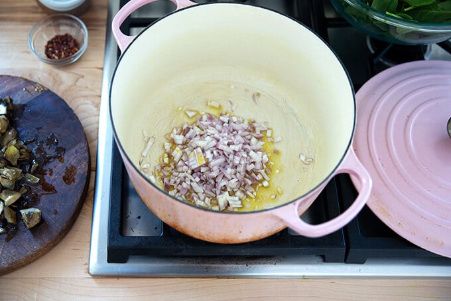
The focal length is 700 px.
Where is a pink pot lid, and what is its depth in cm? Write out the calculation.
Pixel: (408, 150)
Edge pixels: (400, 65), (419, 246)
Size in pixels = sqrt((419 - 400)^2 + (246 - 65)^2) = 182 px
True size ≈ 21.9 cm
Depth = focal length * true size / size in pixels = 700 * 21.9 / 182 = 84.2 cm
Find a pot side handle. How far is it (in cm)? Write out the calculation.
Pixel: (337, 220)
Edge pixels: (296, 231), (368, 173)
Size in pixels = sqrt((368 - 296)^2 + (231 - 173)^2) = 92 px
True size ≈ 9.3 cm
Depth = focal length * true size / size in pixels = 700 * 9.3 / 92 = 70.8 cm
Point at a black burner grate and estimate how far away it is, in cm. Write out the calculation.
Pixel: (209, 248)
Edge pixels: (109, 224), (342, 238)
Size in pixels = sqrt((342 - 109)^2 + (238 - 224)^2) = 233 px
True size ≈ 27.2 cm
Depth = focal length * true size / size in pixels = 700 * 27.2 / 233 = 81.7 cm
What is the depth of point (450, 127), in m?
0.833
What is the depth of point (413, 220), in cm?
81.2
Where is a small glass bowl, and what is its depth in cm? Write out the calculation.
Pixel: (54, 30)
Edge pixels: (28, 41), (87, 31)
Size in pixels = sqrt((87 - 28)^2 + (41 - 31)^2) = 60 px
True size ≈ 8.4 cm
Depth = focal length * true size / size in pixels = 700 * 8.4 / 60 = 98.0 cm
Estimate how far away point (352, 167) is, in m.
0.728
